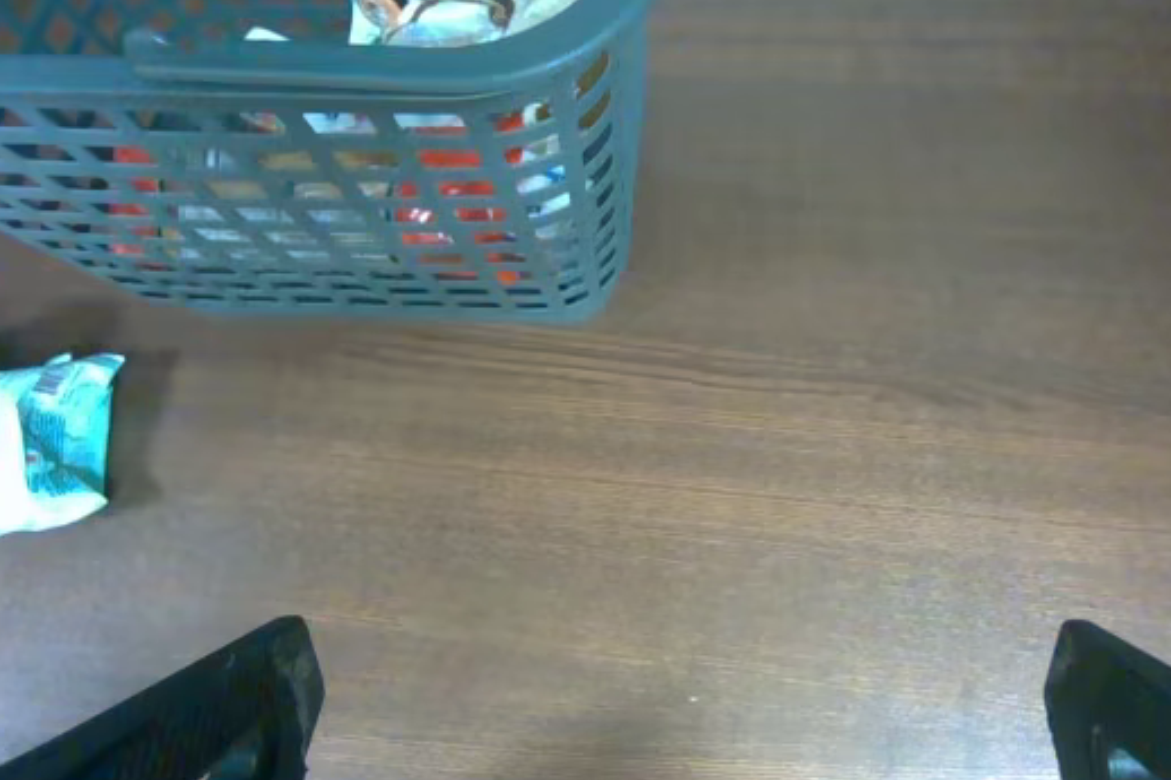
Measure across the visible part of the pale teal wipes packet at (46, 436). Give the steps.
Physical size ≈ 11.0 cm
Edges: (35, 529), (57, 359)
Apparent size = √((57 − 35)² + (529 − 359)²) = 171 px
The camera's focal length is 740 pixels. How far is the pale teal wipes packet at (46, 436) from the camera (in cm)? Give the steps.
Distance = focal length × physical size ÷ apparent size = 740 × 11.0 ÷ 171 = 47.6 cm
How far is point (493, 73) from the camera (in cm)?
23.5
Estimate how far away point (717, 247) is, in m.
0.533
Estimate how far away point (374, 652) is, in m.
0.440
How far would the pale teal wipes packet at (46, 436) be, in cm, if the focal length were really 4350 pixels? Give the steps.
Distance = focal length × physical size ÷ apparent size = 4350 × 11.0 ÷ 171 = 279.8 cm
